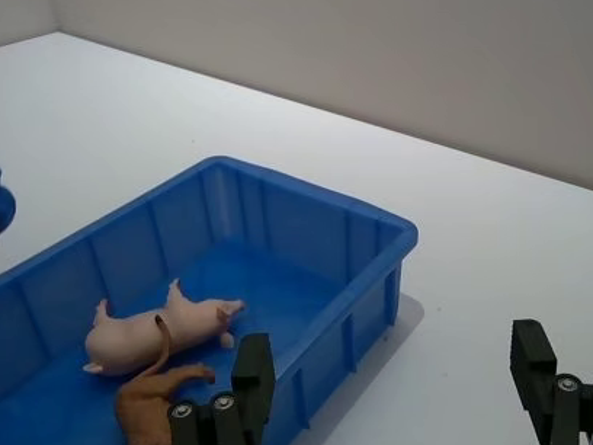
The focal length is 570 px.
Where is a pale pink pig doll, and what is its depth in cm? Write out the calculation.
Position in the image: (124, 345)
Opposite edges: (86, 343), (243, 303)
Size in the image = √((243 - 86)² + (343 - 303)²) = 162 px
True size ≈ 9.3 cm
Distance from the camera = focal length × true size / size in the image = 570 × 9.3 / 162 = 32.7 cm
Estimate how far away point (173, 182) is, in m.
0.399
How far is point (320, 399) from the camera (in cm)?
32.5
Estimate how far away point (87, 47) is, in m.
0.815
